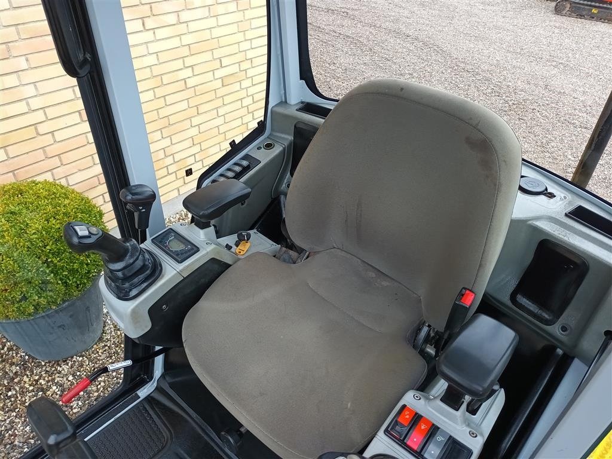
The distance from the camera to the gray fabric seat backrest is 112.9cm.
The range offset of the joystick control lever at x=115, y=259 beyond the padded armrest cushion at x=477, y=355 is 23.0cm.
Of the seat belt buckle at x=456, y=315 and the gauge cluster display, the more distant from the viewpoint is the gauge cluster display.
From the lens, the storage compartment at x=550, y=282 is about 116.9cm away.
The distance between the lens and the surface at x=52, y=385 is 164.9cm.
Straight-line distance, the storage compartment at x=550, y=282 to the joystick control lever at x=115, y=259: 85.5cm.
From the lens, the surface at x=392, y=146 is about 113.3cm away.
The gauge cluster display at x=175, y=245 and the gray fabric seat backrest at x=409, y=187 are 52.2cm apart.
